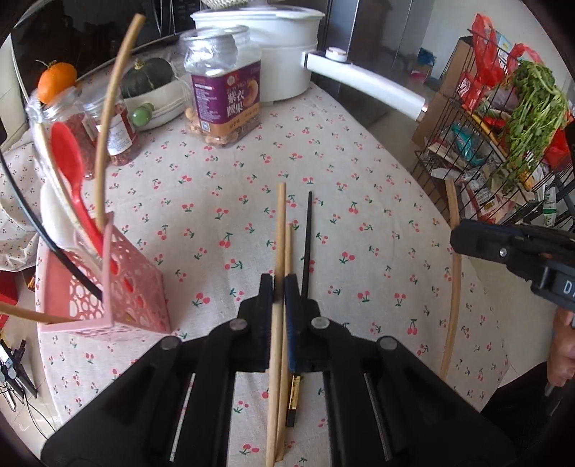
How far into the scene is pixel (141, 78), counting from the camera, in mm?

243 millimetres.

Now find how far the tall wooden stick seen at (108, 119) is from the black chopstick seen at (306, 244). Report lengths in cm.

19.9 centimetres.

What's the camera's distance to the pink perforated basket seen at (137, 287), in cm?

13.4 centimetres.

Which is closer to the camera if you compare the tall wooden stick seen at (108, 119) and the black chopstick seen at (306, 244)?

The tall wooden stick.

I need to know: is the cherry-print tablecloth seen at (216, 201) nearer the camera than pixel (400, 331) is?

No.

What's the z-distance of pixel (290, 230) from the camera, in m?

0.233 metres.

